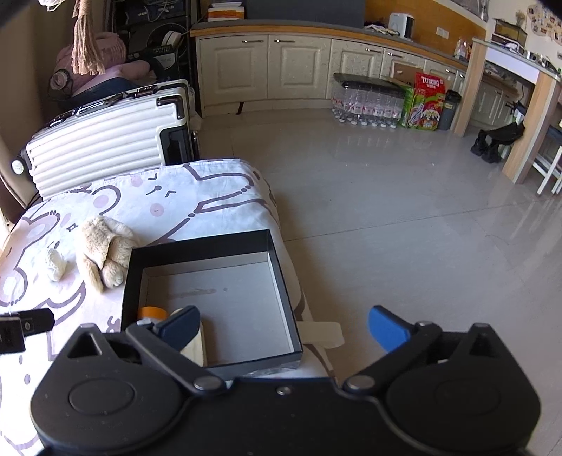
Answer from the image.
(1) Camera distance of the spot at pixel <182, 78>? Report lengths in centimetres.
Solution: ~107.2 cm
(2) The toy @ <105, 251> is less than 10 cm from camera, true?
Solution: No
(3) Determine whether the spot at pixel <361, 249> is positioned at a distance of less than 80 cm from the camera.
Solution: Yes
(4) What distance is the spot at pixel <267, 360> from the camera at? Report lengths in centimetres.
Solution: ~24.5 cm
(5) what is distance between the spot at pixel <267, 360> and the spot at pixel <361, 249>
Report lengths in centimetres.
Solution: ~49.5 cm
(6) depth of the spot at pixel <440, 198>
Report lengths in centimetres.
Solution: ~88.0 cm
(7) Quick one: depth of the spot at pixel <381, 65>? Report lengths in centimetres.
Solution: ~125.7 cm
